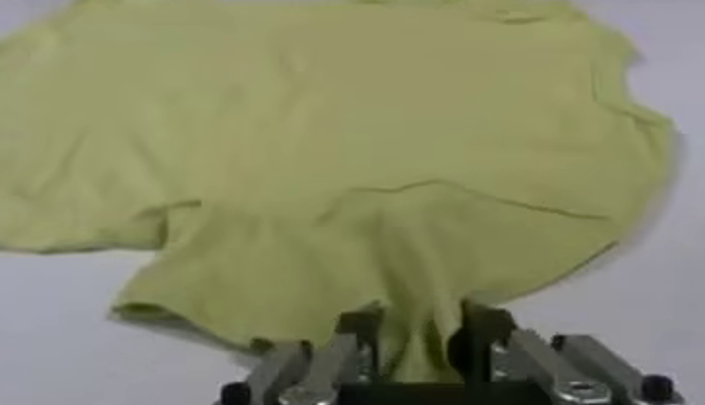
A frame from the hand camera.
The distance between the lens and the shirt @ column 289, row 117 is 413 millimetres.
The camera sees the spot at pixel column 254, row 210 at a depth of 313 millimetres.
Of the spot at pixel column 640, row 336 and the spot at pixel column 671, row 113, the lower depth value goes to the spot at pixel column 640, row 336.
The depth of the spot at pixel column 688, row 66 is 445 millimetres.
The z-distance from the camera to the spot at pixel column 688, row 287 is 255 millimetres.
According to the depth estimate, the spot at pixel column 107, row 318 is 263 millimetres from the camera.
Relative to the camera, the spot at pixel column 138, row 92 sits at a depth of 463 millimetres.
